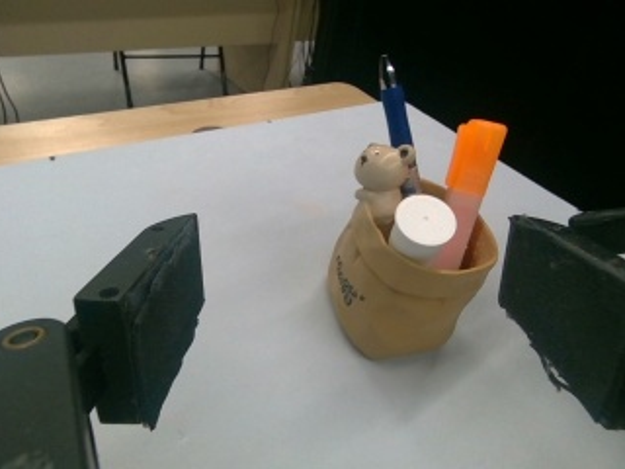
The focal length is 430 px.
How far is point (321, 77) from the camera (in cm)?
146.5
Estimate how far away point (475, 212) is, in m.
0.211
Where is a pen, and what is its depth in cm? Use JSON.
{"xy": [483, 133], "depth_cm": 20.2}
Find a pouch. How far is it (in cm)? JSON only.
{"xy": [399, 299], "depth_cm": 20.4}
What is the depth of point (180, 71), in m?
2.147
